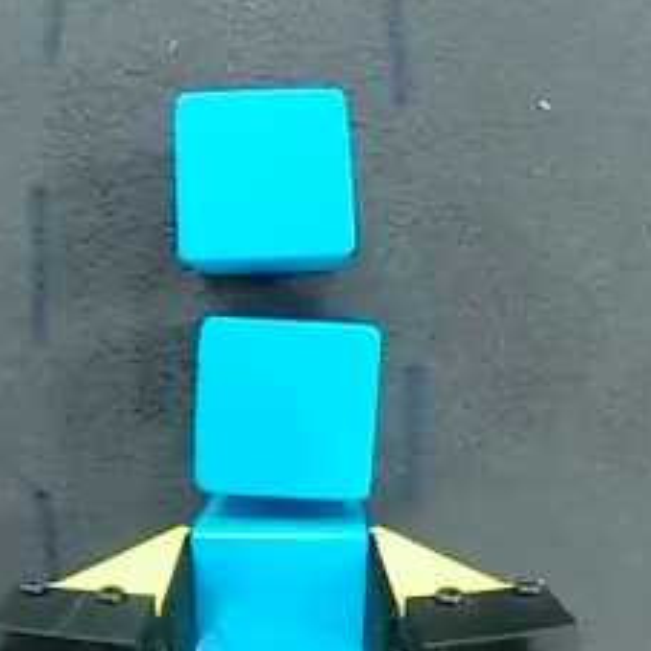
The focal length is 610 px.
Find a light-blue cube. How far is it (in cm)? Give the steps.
Position in the image: (260, 151)
Edges: (262, 89), (267, 271)
Apparent size = √((267 - 262)² + (271 - 89)²) = 182 px
Real size ≈ 3.2 cm
Distance = focal length × real size / apparent size = 610 × 3.2 / 182 = 10.7 cm
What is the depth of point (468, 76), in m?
0.13
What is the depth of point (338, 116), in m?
0.10
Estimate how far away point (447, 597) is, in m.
0.07
